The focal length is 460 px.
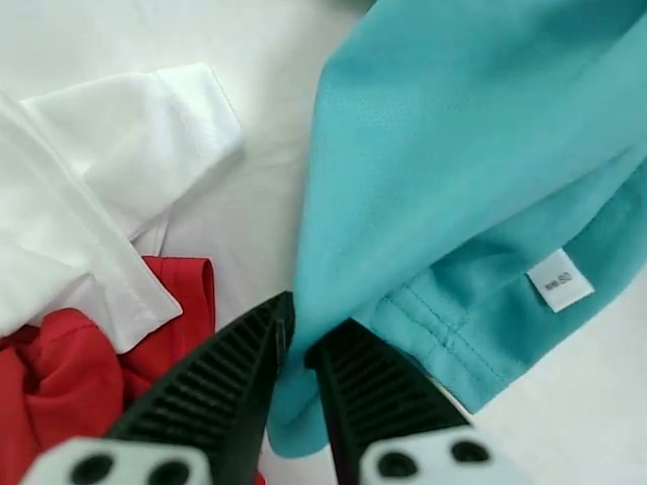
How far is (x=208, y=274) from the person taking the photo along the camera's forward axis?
0.189 metres

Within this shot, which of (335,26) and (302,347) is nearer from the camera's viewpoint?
(302,347)

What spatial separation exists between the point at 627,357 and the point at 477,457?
5.25 inches

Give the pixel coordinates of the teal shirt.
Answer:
[455, 172]

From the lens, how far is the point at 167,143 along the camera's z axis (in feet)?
0.545

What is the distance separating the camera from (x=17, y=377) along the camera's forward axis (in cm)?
14.3

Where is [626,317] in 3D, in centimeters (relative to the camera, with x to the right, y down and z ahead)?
(11.3, 2.8, 17.0)

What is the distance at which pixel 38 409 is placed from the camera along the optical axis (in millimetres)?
139

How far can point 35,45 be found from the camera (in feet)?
0.601

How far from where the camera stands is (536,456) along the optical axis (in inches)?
7.43

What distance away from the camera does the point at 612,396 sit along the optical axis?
178 millimetres

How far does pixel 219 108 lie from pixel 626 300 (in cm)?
16.4

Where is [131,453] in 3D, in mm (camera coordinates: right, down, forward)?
(-30, 33, 72)

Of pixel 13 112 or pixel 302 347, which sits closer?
pixel 302 347

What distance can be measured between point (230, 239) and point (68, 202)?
62 mm

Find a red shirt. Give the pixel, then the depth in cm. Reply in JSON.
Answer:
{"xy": [61, 374], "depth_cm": 14.6}

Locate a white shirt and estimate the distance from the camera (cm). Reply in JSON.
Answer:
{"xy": [81, 172], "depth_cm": 17.5}

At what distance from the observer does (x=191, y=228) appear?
0.624ft

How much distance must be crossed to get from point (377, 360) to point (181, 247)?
0.383ft

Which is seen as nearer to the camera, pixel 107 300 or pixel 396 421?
pixel 396 421
